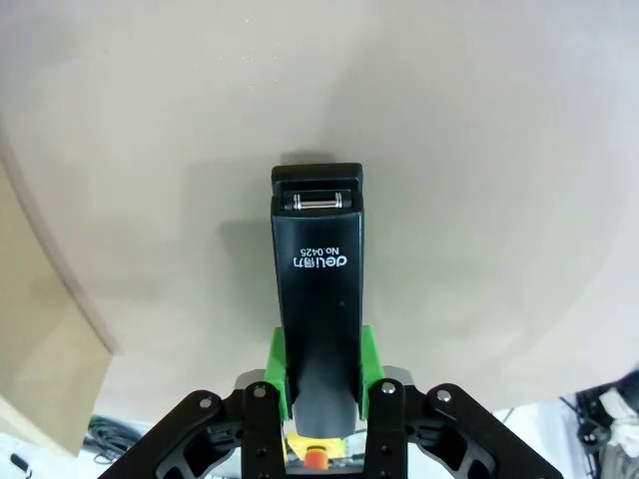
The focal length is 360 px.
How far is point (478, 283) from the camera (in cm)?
17.8
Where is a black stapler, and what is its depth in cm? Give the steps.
Location: (319, 299)
Edges: (279, 301), (362, 300)
Size in the image = √((362 − 279)² + (301 − 300)²) = 83 px
Actual size ≈ 2.7 cm
Distance = focal length × actual size ÷ size in the image = 360 × 2.7 ÷ 83 = 11.7 cm
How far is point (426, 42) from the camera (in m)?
0.107
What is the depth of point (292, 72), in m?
0.115
